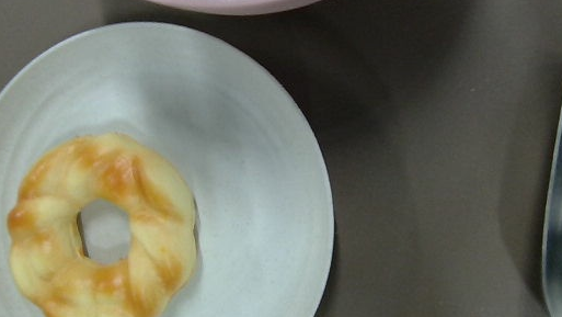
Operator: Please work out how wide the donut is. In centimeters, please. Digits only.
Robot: 10.2
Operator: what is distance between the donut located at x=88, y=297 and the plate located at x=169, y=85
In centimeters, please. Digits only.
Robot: 12.1
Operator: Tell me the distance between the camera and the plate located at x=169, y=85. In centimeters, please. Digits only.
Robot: 28.1
